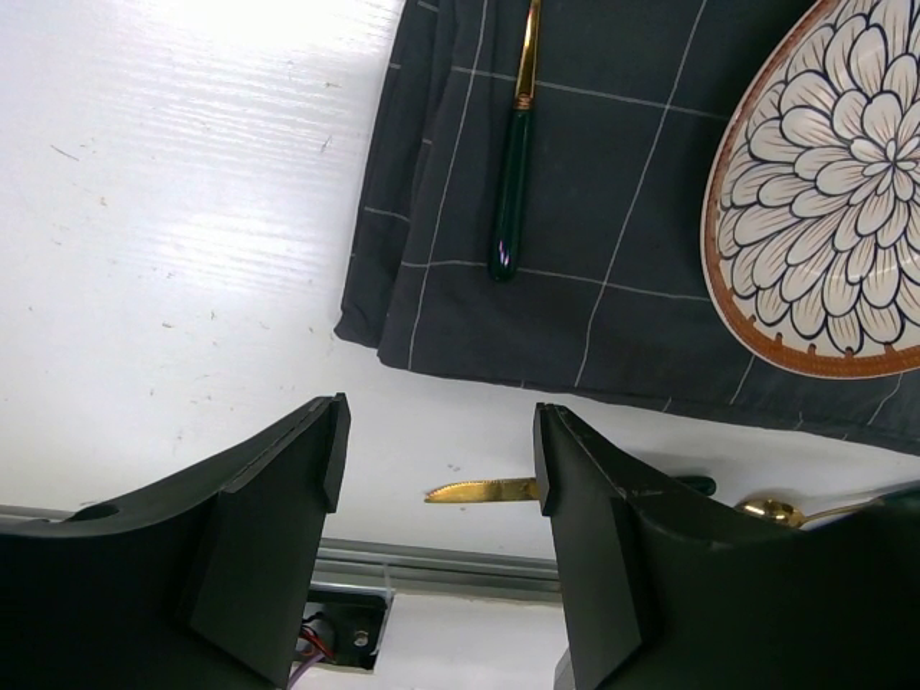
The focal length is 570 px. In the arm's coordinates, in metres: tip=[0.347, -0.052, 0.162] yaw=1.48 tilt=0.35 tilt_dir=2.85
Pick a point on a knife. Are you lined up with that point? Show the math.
Knife: at (486, 489)
Spot straight below the gripper: (428, 238)
Offset right in the picture ≈ 0.036 m
Offset up in the picture ≈ -0.185 m
Picture right, in the arm's axes = (cos(yaw), sin(yaw)) = (cos(1.48), sin(1.48)) = (0.091, 0.996)
Picture up, in the arm's axes = (-sin(yaw), cos(yaw)) = (-0.996, 0.091)
Move = offset right · picture right + offset up · picture up = 0.036 · (0.091, 0.996) + (-0.185) · (-0.996, 0.091) = (0.188, 0.019) m
New position = tip + move = (0.347, -0.052) + (0.188, 0.019) = (0.535, -0.033) m
Distance to move = √(0.188² + 0.019²) = 0.189 m
Lined up (within 0.02 m)? 0.189 ≥ 0.02, so no
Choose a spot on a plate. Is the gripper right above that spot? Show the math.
Plate: at (812, 193)
Spot straight below the gripper: (428, 238)
Offset right in the picture ≈ 0.185 m
Offset up in the picture ≈ 0.019 m
Picture right, in the arm's axes = (cos(yaw), sin(yaw)) = (cos(1.48), sin(1.48)) = (0.091, 0.996)
Picture up, in the arm's axes = (-sin(yaw), cos(yaw)) = (-0.996, 0.091)
Move = offset right · picture right + offset up · picture up = 0.185 · (0.091, 0.996) + 0.019 · (-0.996, 0.091) = (-0.002, 0.186) m
New position = tip + move = (0.347, -0.052) + (-0.002, 0.186) = (0.345, 0.134) m
Distance to move = √((-0.002)² + 0.186²) = 0.186 m
Lined up (within 0.02 m)? 0.186 ≥ 0.02, so no
